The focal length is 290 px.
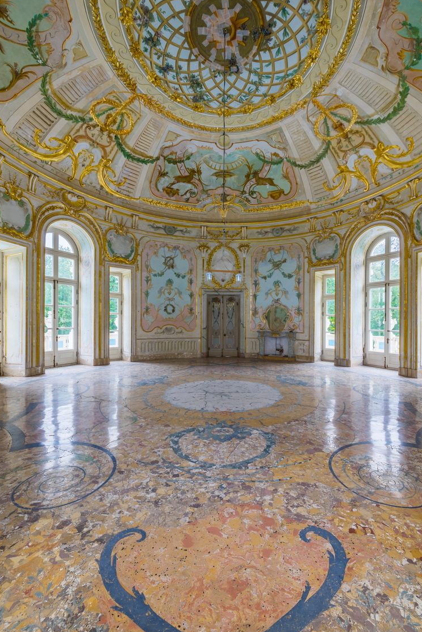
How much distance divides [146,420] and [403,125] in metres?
8.56

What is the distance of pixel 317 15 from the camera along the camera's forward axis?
217 inches

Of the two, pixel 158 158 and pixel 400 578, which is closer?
pixel 400 578

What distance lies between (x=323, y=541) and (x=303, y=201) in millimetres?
10071

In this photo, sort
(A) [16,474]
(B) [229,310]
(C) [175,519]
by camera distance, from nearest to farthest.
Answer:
(C) [175,519] < (A) [16,474] < (B) [229,310]

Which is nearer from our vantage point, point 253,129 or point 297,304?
point 253,129

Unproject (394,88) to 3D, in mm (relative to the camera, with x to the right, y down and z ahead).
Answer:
(4017, -4970, 6326)

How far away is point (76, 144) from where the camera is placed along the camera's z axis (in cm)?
782

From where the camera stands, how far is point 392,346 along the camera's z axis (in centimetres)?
846

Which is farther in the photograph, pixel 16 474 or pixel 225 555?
pixel 16 474

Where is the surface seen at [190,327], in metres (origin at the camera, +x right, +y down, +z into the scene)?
(-0.77, 0.45, 11.12)

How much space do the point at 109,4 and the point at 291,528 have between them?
8166mm

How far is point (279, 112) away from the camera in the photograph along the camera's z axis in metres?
7.76

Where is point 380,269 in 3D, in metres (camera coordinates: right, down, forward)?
(5.27, -1.43, 8.89)

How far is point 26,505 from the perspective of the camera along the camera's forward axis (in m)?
2.17

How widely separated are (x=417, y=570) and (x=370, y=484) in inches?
33.5

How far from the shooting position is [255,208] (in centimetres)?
1078

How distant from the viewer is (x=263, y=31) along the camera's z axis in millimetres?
5929

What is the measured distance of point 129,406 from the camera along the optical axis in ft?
15.5

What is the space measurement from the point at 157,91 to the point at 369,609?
926 centimetres

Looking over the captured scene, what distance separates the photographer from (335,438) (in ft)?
10.9

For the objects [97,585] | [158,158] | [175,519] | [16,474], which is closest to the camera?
[97,585]

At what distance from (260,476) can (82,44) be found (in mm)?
8178
